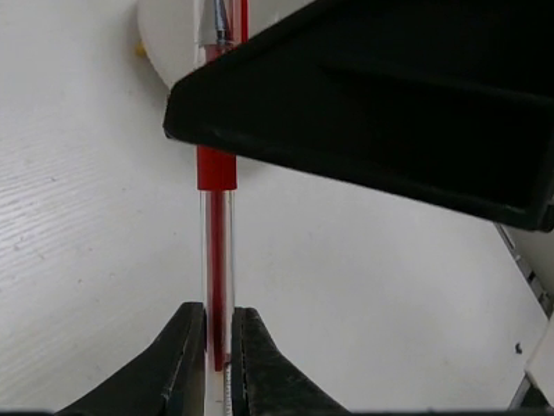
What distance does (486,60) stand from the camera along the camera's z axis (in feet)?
0.38

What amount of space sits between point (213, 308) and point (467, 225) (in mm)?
530

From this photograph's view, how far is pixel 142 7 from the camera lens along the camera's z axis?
376 mm

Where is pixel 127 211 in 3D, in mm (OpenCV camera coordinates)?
(-95, 2, 341)

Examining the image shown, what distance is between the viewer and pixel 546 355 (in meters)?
0.61

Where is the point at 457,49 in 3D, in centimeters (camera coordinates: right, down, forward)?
(3.7, -3.2, 11.6)

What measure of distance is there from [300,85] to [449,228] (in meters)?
0.51

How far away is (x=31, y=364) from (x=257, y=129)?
0.21 meters

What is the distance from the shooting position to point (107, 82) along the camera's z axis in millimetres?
371

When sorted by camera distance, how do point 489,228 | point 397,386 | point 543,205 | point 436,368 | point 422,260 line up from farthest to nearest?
point 489,228, point 422,260, point 436,368, point 397,386, point 543,205

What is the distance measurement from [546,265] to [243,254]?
504 millimetres

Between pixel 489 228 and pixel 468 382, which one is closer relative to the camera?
pixel 468 382

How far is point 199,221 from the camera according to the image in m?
0.38

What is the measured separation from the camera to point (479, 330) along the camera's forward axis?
55.4 cm

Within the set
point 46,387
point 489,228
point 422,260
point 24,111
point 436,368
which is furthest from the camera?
point 489,228

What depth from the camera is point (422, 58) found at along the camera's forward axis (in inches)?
4.59

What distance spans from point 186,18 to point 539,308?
53.7 centimetres

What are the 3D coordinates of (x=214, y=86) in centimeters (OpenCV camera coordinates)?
(-1.4, -2.7, 12.2)

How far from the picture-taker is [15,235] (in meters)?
0.29

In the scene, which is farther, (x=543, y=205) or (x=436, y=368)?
(x=436, y=368)

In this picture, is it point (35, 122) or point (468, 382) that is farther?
point (468, 382)

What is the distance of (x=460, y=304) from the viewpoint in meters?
0.55

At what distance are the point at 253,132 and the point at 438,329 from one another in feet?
1.43
